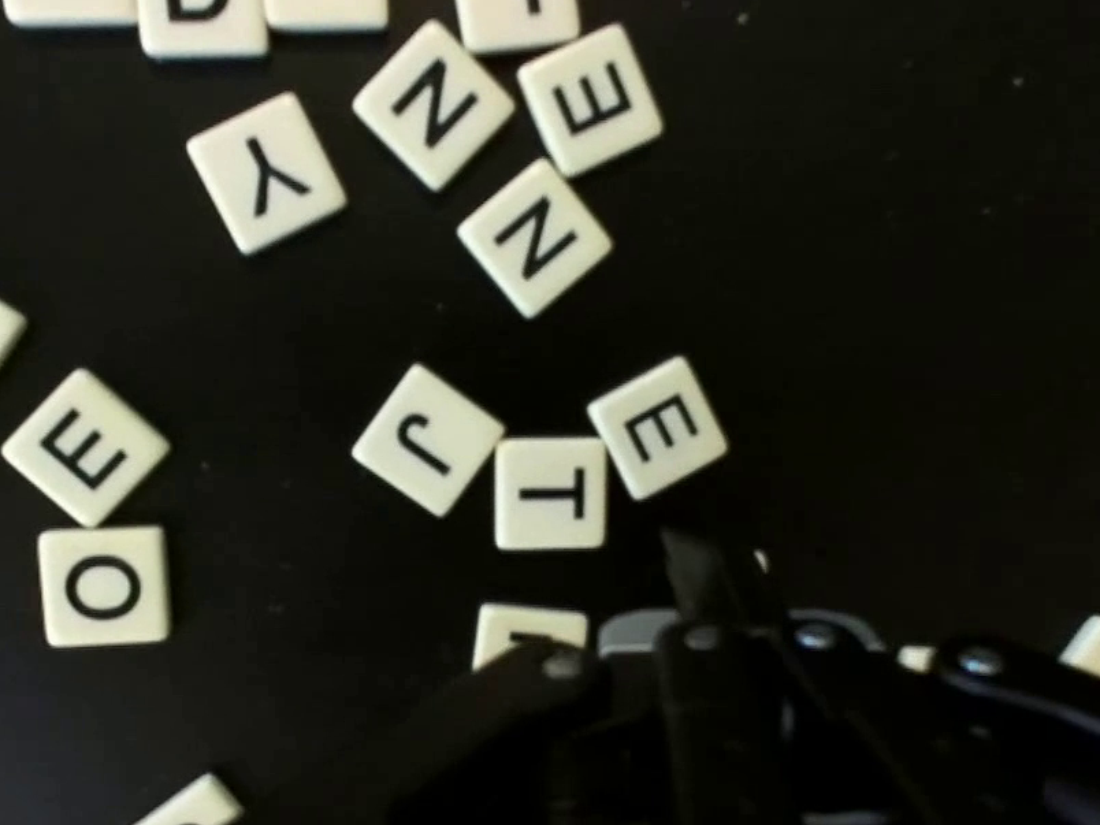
- Is the white tile near (85, 448) closer to the image's left edge than to its right edge?
- yes
- Counting pixel columns from the left edge, does the white tile near (85, 448) come after the middle column?
- no
